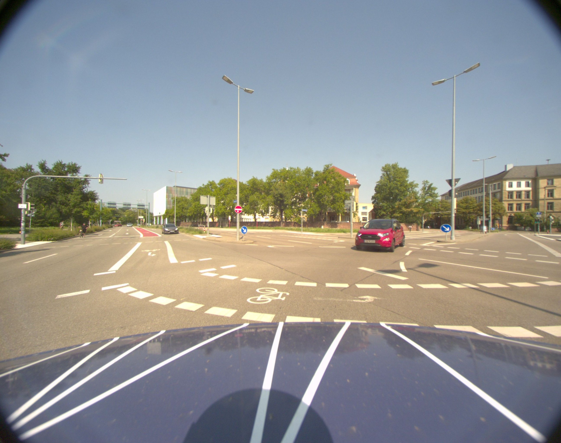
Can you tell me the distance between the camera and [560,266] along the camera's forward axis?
703 centimetres

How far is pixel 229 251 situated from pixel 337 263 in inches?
243

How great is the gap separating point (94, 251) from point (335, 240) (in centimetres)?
1696

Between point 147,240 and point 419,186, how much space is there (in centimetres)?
7233

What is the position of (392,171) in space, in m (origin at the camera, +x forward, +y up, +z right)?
(65.12, 17.33, 36.54)

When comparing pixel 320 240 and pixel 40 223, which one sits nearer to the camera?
pixel 320 240

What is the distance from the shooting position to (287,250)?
11.5m

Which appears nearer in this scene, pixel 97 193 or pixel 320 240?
pixel 320 240

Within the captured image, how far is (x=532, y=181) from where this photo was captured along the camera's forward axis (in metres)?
72.0

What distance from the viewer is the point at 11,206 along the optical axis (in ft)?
76.1

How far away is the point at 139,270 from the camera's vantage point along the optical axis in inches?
279

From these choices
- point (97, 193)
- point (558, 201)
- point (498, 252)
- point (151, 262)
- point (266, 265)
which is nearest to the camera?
point (266, 265)

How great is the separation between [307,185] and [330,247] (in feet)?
166

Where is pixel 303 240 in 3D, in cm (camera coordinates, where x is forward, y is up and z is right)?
(1784, -151, 200)

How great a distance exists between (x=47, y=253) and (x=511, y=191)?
119 meters

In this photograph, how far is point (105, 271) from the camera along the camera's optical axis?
705cm

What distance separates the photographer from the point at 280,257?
920 cm

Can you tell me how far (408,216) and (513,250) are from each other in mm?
52387

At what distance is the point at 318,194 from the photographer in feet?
173

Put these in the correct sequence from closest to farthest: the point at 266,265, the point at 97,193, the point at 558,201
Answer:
1. the point at 266,265
2. the point at 97,193
3. the point at 558,201

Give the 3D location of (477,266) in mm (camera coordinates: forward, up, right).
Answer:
(7169, -1562, 7121)

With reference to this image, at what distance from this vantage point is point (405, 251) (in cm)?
1054

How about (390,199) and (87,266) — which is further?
(390,199)
